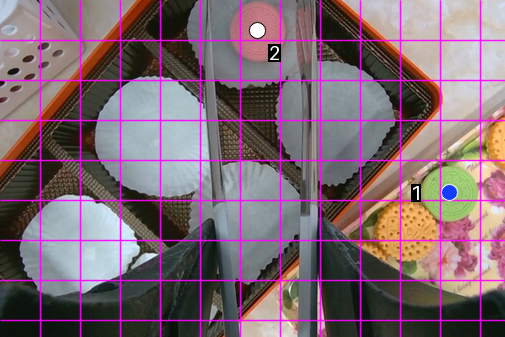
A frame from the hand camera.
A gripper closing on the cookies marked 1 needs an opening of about 0.045 m.
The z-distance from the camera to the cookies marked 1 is 0.258 m.
